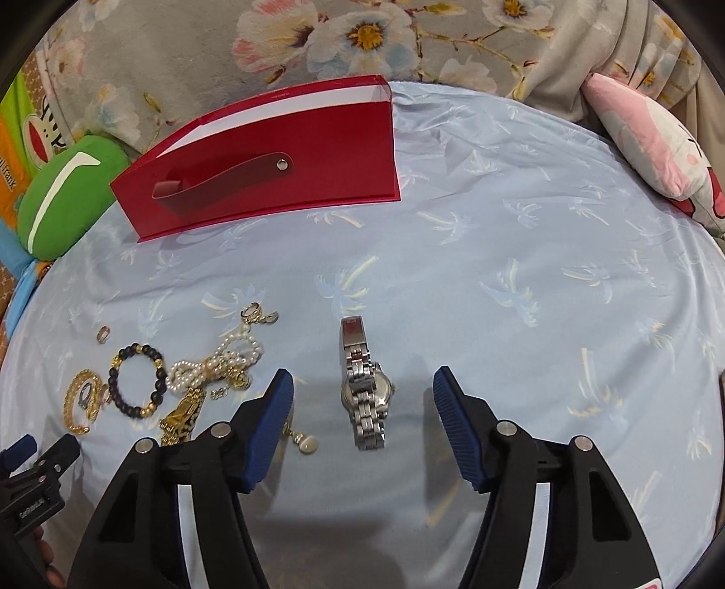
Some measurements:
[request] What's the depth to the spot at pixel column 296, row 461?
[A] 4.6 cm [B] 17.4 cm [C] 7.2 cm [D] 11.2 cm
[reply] D
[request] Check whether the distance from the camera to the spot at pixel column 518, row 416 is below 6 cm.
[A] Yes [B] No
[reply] B
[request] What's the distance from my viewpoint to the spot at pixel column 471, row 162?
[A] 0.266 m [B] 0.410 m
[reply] A
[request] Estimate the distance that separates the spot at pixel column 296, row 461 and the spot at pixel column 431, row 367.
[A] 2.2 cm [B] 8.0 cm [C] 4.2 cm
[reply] B
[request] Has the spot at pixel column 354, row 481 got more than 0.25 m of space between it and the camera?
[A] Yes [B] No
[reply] B
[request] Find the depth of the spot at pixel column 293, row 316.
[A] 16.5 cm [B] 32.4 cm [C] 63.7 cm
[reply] A
